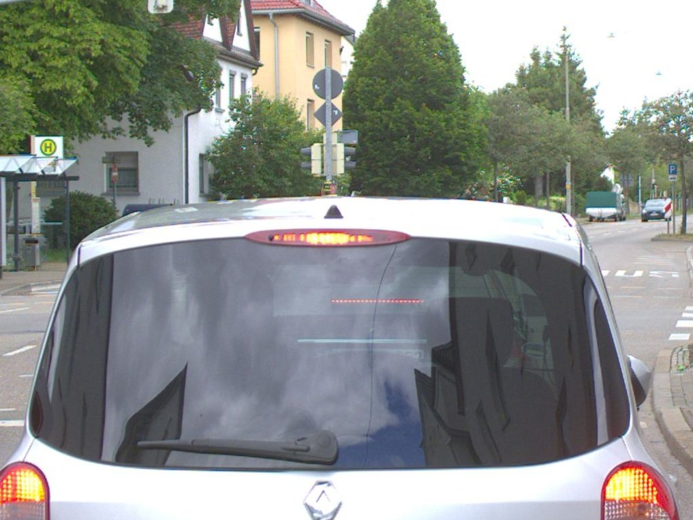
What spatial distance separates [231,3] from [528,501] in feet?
215

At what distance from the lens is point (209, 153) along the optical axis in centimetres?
7957

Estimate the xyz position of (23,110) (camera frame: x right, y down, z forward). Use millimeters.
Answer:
(-7269, -3355, 52962)

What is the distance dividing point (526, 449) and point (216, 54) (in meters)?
65.4

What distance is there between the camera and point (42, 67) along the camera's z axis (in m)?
62.2

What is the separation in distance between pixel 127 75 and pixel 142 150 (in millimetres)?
12302

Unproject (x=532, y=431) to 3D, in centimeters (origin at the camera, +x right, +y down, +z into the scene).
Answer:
(39, 36, 491)

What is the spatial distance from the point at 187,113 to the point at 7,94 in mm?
17864

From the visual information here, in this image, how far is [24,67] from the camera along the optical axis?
62.6m

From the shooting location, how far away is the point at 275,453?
475 cm

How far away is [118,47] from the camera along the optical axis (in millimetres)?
62108

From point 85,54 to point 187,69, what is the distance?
22.7ft

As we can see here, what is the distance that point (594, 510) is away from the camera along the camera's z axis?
4.83 meters

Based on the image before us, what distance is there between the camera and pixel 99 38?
62318mm

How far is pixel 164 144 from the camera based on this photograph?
3119 inches

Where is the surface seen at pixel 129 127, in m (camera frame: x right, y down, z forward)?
(-6.77, -4.08, 73.12)

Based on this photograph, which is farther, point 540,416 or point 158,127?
point 158,127

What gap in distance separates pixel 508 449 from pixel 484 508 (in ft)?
0.45

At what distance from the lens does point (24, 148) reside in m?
62.3
